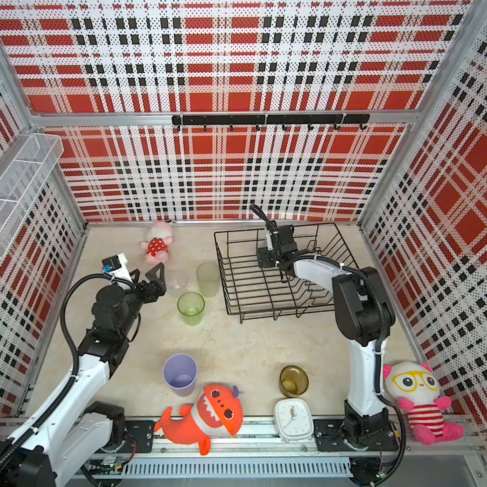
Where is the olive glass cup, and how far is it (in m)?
(293, 382), 0.834 m
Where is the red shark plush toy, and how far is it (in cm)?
(219, 408), 71.0 cm
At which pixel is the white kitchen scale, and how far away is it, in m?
(294, 416), 0.751 m
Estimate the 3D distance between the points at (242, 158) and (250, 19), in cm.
40.6
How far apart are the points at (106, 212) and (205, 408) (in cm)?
87.0
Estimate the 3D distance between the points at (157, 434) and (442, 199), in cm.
103.2
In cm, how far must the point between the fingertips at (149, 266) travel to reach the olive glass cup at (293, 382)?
51.3
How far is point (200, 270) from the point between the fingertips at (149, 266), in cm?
20.9
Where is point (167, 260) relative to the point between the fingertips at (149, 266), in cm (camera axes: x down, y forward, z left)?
-0.9, 29.2, -0.4
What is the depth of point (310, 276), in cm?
71.2
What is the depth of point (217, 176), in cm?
112.8
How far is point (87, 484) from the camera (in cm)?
69.2
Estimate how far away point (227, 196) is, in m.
1.209
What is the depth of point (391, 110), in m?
0.911
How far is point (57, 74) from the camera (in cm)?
82.6
